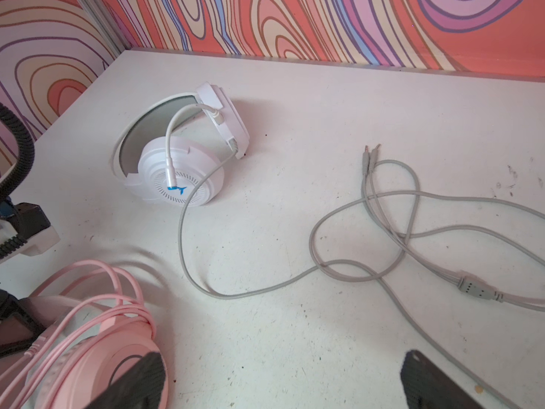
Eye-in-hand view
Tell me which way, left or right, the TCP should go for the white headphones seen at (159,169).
Left.

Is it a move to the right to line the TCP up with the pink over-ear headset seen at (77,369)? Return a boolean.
False

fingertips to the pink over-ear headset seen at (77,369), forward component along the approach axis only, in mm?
Around 59 mm.

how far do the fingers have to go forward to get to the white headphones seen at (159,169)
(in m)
Around 0.216 m.

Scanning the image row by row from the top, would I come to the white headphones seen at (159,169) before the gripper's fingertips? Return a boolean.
True.

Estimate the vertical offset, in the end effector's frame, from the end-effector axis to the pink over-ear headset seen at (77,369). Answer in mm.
87 mm down.

